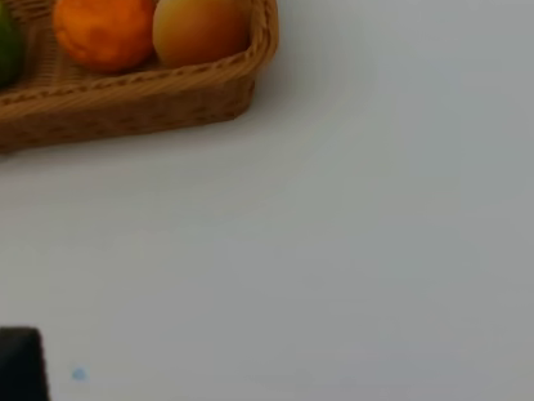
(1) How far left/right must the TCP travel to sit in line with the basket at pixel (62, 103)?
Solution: 14.9 cm to the left
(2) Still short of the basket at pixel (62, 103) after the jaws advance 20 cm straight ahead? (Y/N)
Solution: Y
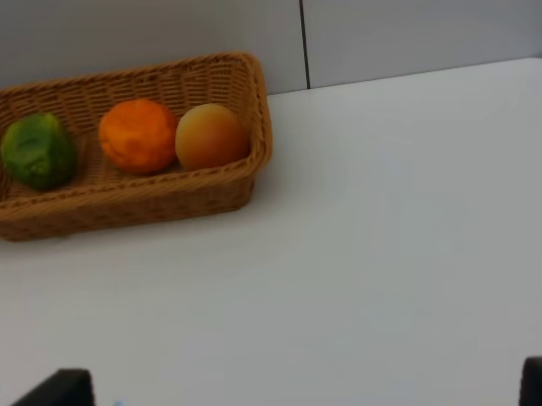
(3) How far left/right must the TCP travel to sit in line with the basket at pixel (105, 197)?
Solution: 15.1 cm to the left
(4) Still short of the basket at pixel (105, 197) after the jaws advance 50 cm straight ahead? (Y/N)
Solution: N
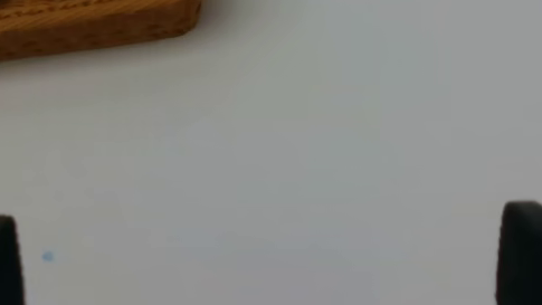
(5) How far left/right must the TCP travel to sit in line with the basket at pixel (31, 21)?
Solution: 15.1 cm to the left
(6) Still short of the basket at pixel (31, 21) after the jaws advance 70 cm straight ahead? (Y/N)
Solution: N
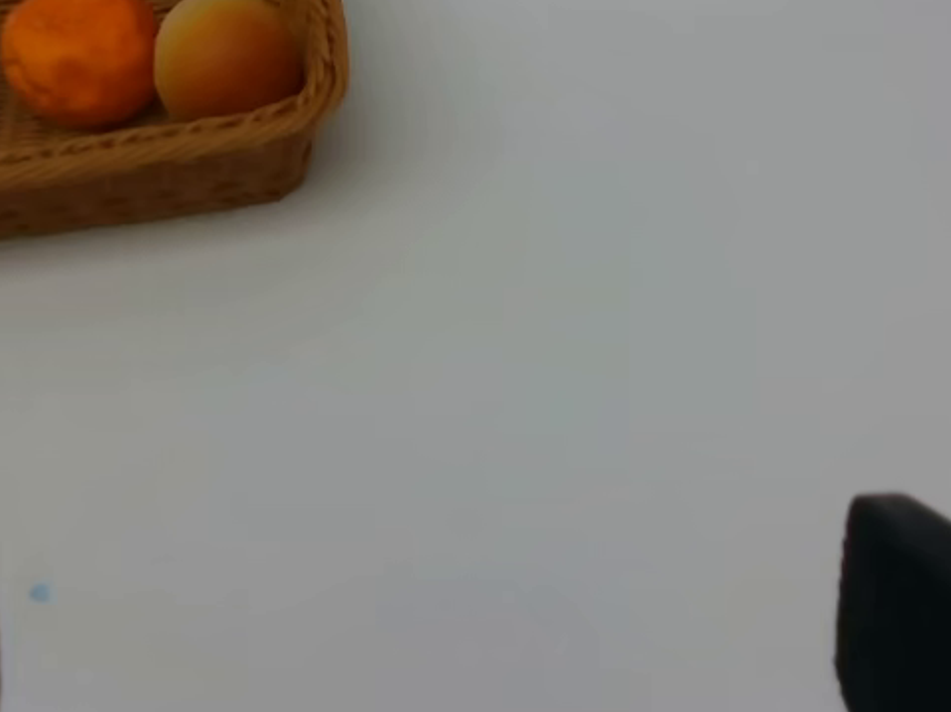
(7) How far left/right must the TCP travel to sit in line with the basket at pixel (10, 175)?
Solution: 15.1 cm to the left
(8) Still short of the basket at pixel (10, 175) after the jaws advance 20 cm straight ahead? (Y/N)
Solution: Y
